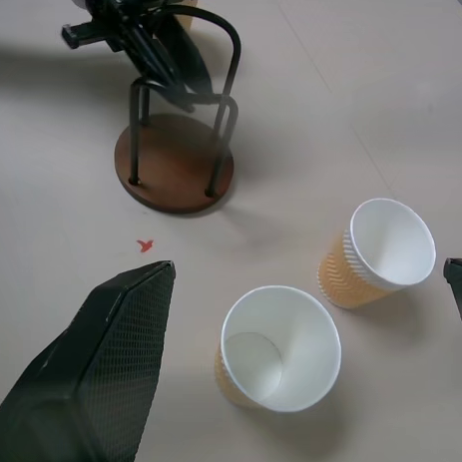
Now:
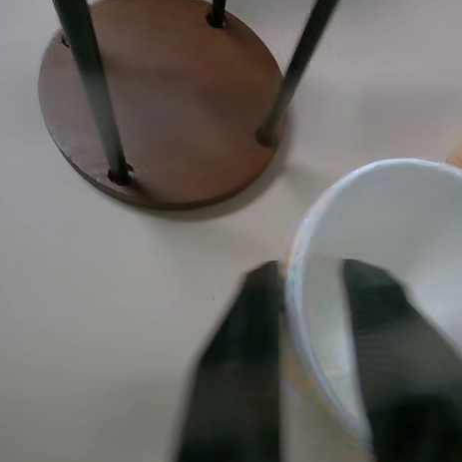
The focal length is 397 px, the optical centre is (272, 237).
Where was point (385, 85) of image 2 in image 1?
[280, 221]
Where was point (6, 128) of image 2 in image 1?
[65, 273]
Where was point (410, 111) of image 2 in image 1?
[297, 235]
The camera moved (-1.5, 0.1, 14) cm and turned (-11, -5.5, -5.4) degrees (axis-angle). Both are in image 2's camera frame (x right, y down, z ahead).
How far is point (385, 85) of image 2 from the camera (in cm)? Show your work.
In image 1: (280, 221)
Lens distortion: small
Corrected for the turn = (280, 221) rotated by (11, 5.5, 5.4) degrees = (324, 145)
Disparity in x = 324 − 385 = -61 px
Pixels from centre = 324 − 272 = 52 px
Depth = (focal length × move right − pixels from centre × move ahead) / disparity = (397 × (-1.5) − 52 × 14) / (-61) = (-595.5 − 728) / (-61) = -1323.5 / (-61) = 21.7 cm
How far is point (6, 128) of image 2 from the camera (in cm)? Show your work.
In image 1: (65, 273)
Lens distortion: small
Corrected for the turn = (65, 273) rotated by (11, 5.5, 5.4) degrees = (112, 179)
Disparity in x = 112 − 6 = 106 px
Pixels from centre = 112 − 272 = -160 px
Depth = (focal length × move right − pixels from centre × move ahead) / disparity = (397 × (-1.5) − (-160) × 14) / 106 = (-595.5 − (-2240)) / 106 = 1644.5 / 106 = 15.5 cm
